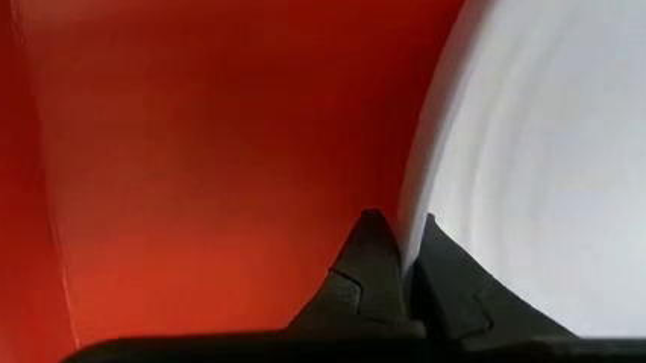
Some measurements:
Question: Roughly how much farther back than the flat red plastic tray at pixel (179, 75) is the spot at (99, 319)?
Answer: Approximately 0.023 m.

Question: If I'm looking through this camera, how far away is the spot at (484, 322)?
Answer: 0.061 m from the camera.

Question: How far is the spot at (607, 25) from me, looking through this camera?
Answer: 0.123 m from the camera.

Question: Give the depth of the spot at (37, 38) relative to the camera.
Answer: Roughly 0.101 m from the viewpoint.

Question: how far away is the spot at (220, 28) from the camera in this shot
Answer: 0.108 m from the camera.

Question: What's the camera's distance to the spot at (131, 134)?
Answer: I'd say 0.115 m.

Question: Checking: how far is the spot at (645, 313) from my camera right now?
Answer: Somewhere near 0.178 m.

